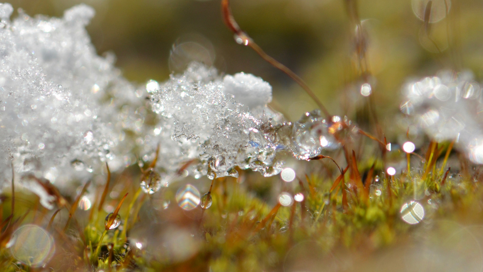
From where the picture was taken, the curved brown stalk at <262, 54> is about 5.5 centimeters away.
